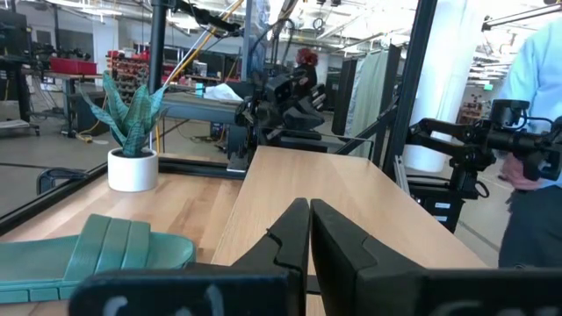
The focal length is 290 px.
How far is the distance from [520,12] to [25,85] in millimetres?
5978

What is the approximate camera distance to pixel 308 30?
3946 mm

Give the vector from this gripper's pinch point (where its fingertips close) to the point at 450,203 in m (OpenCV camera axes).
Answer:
(0.457, 0.099, 0.677)

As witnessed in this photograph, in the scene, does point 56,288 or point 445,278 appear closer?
point 445,278

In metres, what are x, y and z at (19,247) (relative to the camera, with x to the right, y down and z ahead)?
(-0.305, 0.100, 0.326)

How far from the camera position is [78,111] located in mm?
3251

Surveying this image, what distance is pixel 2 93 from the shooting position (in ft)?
10.147

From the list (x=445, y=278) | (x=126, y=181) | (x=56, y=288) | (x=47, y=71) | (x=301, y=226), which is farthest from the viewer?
(x=47, y=71)

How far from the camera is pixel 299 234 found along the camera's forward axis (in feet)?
0.242

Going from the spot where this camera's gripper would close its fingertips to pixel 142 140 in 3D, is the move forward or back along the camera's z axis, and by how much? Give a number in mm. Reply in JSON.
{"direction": "forward", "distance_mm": 452}

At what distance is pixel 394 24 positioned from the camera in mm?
3784

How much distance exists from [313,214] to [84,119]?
13.074 feet

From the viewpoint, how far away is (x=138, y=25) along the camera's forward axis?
3604 mm

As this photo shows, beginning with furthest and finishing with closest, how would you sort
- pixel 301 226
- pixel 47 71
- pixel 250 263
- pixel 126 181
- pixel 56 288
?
pixel 47 71, pixel 126 181, pixel 56 288, pixel 301 226, pixel 250 263

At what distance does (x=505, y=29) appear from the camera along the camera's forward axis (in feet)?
11.952

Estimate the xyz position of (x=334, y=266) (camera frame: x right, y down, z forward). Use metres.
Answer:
(0.013, 0.027, 0.072)

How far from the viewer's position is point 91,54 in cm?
365.0

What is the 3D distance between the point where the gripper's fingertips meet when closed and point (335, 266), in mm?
40

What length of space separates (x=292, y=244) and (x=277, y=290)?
34mm

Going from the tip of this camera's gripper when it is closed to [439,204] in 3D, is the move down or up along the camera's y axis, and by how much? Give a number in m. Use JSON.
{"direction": "down", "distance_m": 0.102}

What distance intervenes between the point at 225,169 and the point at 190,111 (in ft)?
0.666

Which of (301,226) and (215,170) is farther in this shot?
(215,170)

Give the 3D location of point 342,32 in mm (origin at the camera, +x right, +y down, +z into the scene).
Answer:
(831, -1801, 3956)

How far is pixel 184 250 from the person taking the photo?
14.04 inches

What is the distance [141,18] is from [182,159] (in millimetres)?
3743

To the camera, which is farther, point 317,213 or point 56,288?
point 56,288

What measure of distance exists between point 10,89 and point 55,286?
4124mm
